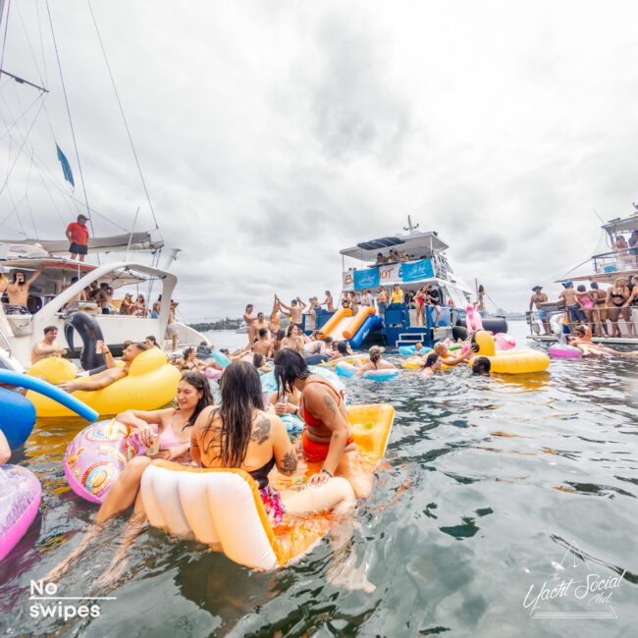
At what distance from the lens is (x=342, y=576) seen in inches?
73.2

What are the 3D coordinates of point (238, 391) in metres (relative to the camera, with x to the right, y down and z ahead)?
(-0.53, 0.47, 2.15)

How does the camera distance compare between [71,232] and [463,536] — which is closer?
[463,536]

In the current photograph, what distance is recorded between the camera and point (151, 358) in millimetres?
5773

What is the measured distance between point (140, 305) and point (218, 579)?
15843 millimetres

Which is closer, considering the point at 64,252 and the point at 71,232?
the point at 71,232

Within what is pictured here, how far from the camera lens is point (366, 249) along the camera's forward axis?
68.3 ft

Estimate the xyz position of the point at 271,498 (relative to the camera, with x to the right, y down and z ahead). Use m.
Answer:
(-0.32, 1.19, 2.19)

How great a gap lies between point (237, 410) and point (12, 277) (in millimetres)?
12841

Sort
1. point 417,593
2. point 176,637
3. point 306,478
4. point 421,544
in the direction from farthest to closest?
point 306,478 > point 421,544 > point 417,593 > point 176,637

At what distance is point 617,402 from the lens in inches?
208

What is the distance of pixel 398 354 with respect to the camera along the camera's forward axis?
1338 cm

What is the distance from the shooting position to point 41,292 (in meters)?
11.8

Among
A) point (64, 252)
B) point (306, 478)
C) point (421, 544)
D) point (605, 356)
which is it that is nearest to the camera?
point (421, 544)

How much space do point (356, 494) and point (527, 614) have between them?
1.30m

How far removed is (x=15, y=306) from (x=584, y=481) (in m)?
12.5

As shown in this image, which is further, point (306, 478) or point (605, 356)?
point (605, 356)

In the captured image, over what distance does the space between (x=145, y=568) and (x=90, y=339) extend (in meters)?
6.97

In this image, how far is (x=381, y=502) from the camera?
267 cm

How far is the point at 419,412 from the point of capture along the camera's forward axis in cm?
529

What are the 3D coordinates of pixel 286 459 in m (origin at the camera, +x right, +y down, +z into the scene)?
(-0.22, 0.95, 2.22)

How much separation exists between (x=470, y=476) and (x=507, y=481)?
0.30 m

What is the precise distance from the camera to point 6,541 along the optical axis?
6.70 ft
